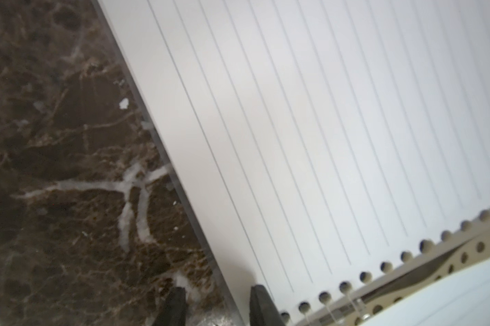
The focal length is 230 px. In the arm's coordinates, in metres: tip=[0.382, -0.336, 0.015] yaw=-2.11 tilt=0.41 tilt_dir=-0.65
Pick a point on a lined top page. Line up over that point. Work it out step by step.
Lined top page: at (343, 91)
Going straight down, the gripper lands at: (216, 290)
Gap right in the image ~ 0.051 m
Gap up in the image ~ 0.079 m
Image right, in the arm's axes = (cos(yaw), sin(yaw)) = (cos(-2.11), sin(-2.11)) = (-0.513, -0.858)
Image up, in the arm's axes = (-sin(yaw), cos(yaw)) = (0.858, -0.513)
Move = gap right * image right + gap up * image up = 0.051 * (-0.513, -0.858) + 0.079 * (0.858, -0.513) = (0.042, -0.084) m
Target = tip + move = (0.382, -0.336) + (0.042, -0.084) = (0.424, -0.420) m
Length of the move = sqrt(0.042**2 + (-0.084)**2) = 0.094 m
Lined up already (within 0.02 m)? 0.094 >= 0.02, so no
